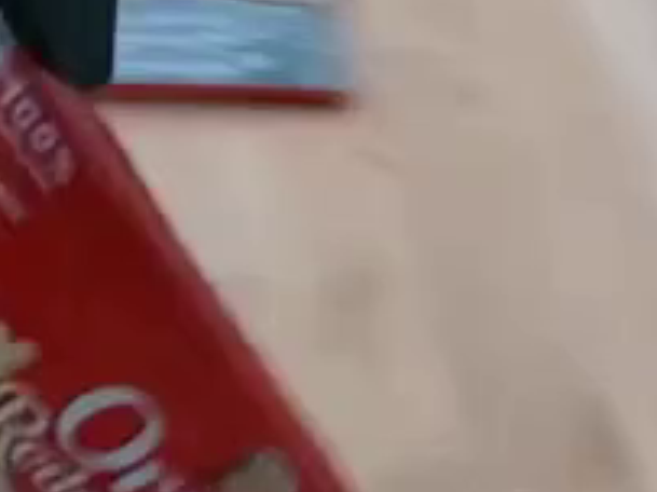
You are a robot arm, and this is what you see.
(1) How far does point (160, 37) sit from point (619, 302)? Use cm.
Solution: It comes to 16.7 cm.
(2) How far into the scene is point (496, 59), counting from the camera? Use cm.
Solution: About 39.8 cm from the camera.
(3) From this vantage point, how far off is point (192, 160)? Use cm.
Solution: 33.1 cm from the camera.
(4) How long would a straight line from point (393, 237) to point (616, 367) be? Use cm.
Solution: 7.6 cm or so.
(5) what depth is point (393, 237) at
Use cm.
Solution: Approximately 33.5 cm.
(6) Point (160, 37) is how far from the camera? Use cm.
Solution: About 34.4 cm.
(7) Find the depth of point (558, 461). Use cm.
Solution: Close to 30.1 cm.
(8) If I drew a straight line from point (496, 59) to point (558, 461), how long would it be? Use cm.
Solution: Around 15.8 cm.
